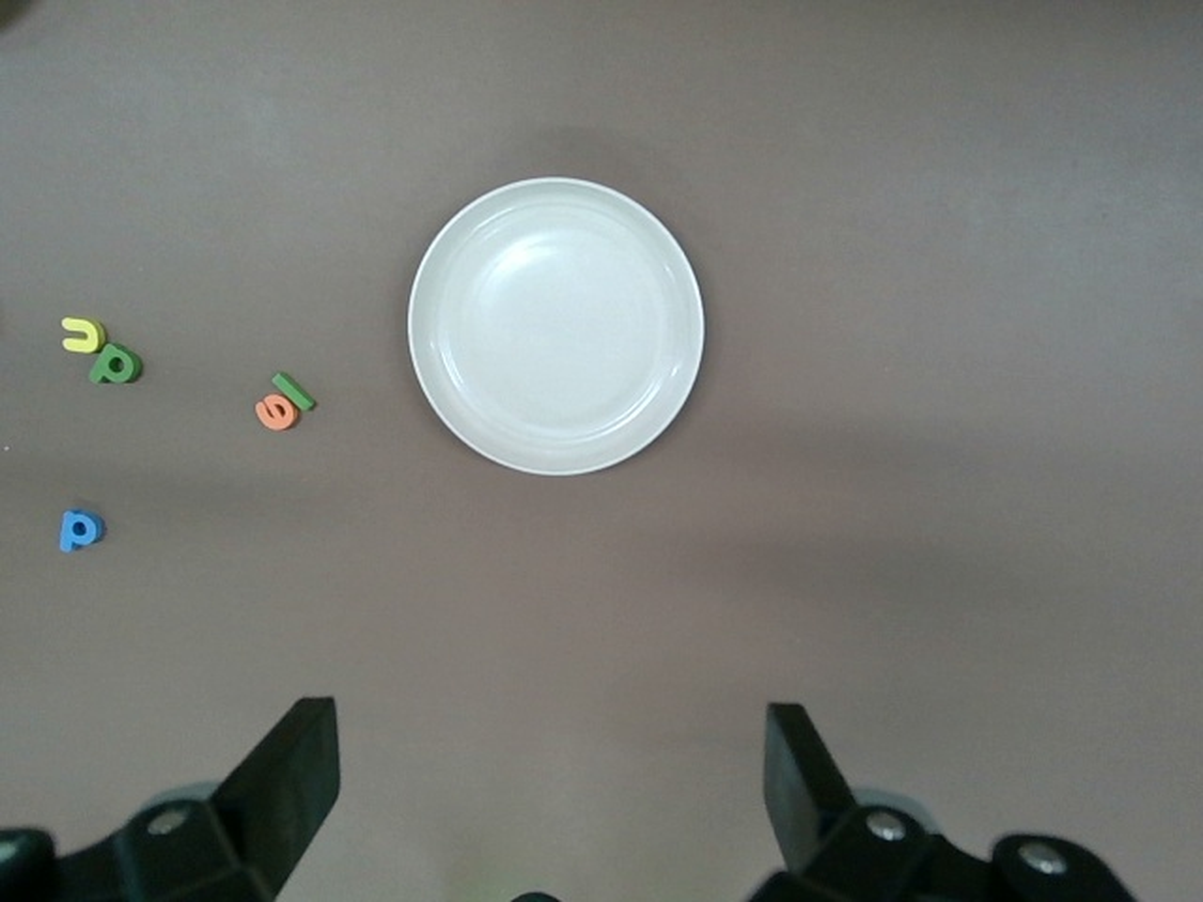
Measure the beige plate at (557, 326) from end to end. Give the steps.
Real size ≈ 20.0 cm
Endpoints: (557, 179), (557, 476)
Size in the image = 476 - 179 = 297 px
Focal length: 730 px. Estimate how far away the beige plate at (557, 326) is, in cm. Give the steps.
Depth = focal length * real size / size in the image = 730 * 20.0 / 297 = 49.2 cm
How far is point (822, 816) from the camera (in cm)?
11.3
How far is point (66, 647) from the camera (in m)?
0.573
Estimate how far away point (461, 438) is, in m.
0.533
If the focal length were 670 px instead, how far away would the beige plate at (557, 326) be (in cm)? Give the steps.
Depth = focal length * real size / size in the image = 670 * 20.0 / 297 = 45.1 cm
